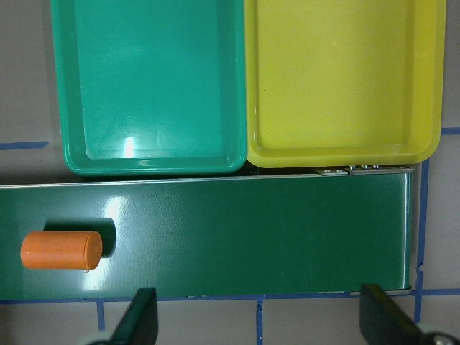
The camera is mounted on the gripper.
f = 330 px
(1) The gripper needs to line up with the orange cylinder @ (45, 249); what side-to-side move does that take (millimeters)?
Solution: Estimate: 237 millimeters left.
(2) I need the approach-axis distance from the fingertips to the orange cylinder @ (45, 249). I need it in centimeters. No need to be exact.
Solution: About 24 centimeters, forward only.
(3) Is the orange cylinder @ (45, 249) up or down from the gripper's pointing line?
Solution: Shift down.
